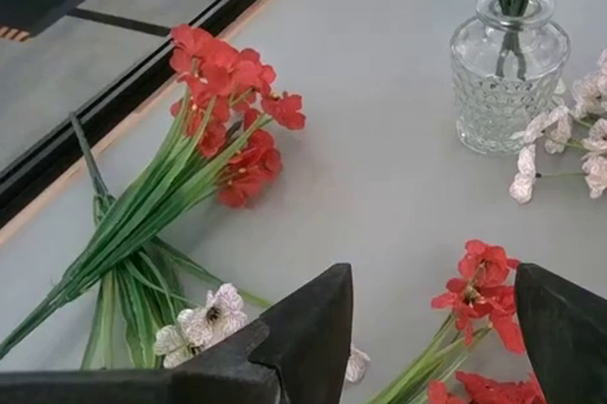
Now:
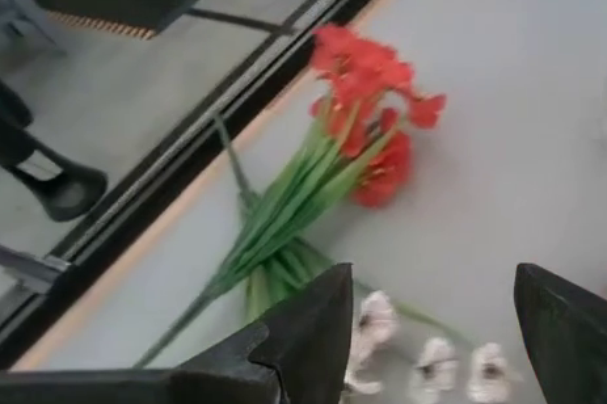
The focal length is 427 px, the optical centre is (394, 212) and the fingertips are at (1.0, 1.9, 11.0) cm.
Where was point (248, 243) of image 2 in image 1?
[98, 247]
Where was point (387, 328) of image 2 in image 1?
[236, 319]
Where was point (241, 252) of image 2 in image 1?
[91, 256]
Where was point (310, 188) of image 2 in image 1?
[165, 187]
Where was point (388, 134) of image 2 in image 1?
[247, 133]
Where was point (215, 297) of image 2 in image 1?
[61, 303]
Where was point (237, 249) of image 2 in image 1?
[86, 254]
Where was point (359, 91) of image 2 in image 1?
[214, 90]
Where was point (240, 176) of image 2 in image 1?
[96, 179]
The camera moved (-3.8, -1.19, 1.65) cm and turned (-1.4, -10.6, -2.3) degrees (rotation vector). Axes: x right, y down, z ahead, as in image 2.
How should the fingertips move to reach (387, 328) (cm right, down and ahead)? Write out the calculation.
Same point in image 1: (236, 319)
Lens distortion: small
Corrected for the turn = (236, 319) rotated by (1.4, 10.6, 2.3) degrees = (318, 298)
Disparity in x = 318 - 387 = -69 px
Pixels from centre = 318 - 394 = -76 px
Depth = (focal length * move right - pixels from centre * move ahead) / disparity = (427 * (-3.8) - (-76) * 1.65) / (-69) = (-1622.6 - (-125.4)) / (-69) = -1497.2 / (-69) = 21.7 cm
Right of the camera = (x - centre x) * depth / focal length = (387 - 394) * 21.7 / 427 = -0.4 cm
Down from the camera = (y - centre y) * depth / focal length = (328 - 212) * 21.7 / 427 = 5.9 cm
Offset = (right, down, depth) - fingertips = (-0.4, 5.9, 21.7) - (1.0, 1.9, 11.0) = (-1.4, 4.0, 10.7) cm
Between the fingers? no
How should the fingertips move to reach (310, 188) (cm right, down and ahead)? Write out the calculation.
Same point in image 1: (165, 187)
Lens distortion: small
Corrected for the turn = (165, 187) rotated by (1.4, 10.6, 2.3) degrees = (259, 172)
Disparity in x = 259 - 310 = -51 px
Pixels from centre = 259 - 394 = -135 px
Depth = (focal length * move right - pixels from centre * move ahead) / disparity = (427 * (-3.8) - (-135) * 1.65) / (-51) = (-1622.6 - (-222.75)) / (-51) = -1399.85 / (-51) = 27.4 cm
Right of the camera = (x - centre x) * depth / focal length = (310 - 394) * 27.4 / 427 = -5.4 cm
Down from the camera = (y - centre y) * depth / focal length = (188 - 212) * 27.4 / 427 = -1.5 cm
Offset = (right, down, depth) - fingertips = (-5.4, -1.5, 27.4) - (1.0, 1.9, 11.0) = (-6.4, -3.4, 16.4) cm
Between the fingers? no
